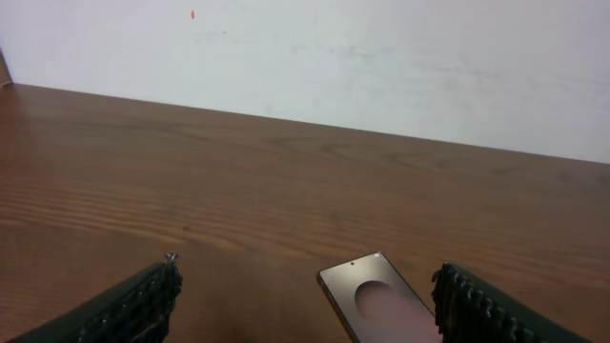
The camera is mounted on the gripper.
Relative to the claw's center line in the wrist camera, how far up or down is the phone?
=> down 15.7 cm
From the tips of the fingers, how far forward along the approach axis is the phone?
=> roughly 11.5 cm
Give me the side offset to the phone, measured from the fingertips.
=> right 6.8 cm
